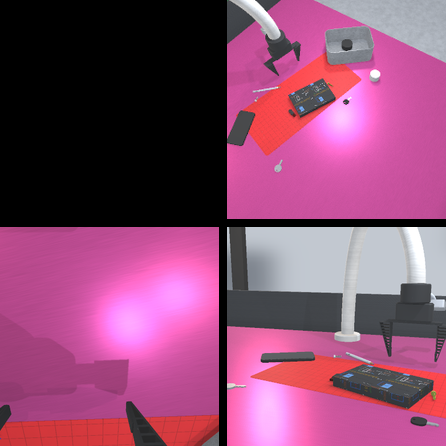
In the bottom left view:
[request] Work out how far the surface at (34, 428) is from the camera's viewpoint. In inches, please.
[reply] about 6.6 inches
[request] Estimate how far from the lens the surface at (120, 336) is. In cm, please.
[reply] about 14.0 centimetres
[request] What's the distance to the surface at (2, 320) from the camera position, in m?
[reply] about 0.124 metres
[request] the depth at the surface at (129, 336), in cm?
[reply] about 14.1 centimetres
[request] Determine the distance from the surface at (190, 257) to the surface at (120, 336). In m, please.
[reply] about 0.085 metres
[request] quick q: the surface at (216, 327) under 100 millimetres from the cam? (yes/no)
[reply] no
